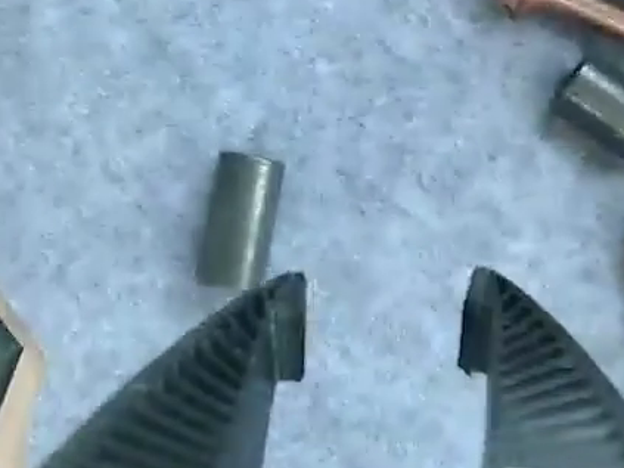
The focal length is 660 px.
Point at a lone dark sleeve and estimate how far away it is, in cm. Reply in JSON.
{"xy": [239, 217], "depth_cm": 17.7}
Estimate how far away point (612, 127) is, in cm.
17.0
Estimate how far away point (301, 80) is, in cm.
18.9
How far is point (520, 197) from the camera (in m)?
0.18
